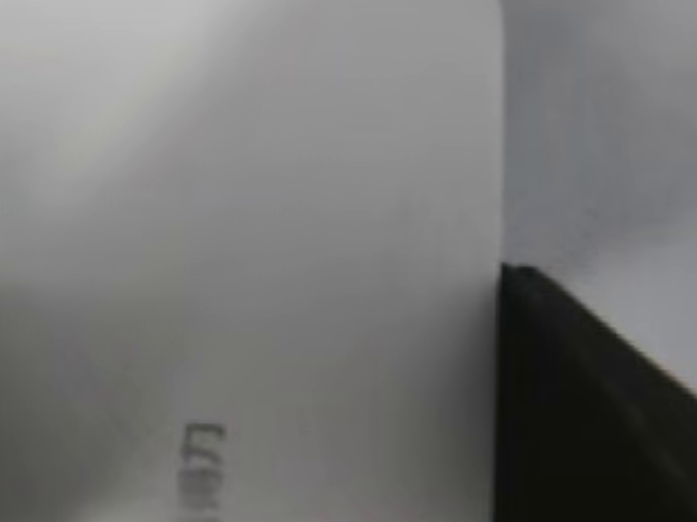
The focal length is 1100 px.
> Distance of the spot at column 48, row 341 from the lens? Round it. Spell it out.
Eleven centimetres
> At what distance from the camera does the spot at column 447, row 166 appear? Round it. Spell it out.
Twelve centimetres
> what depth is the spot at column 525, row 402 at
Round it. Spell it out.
Eleven centimetres
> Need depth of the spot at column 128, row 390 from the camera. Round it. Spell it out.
Eleven centimetres
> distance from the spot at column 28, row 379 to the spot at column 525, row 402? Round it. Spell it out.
Five centimetres
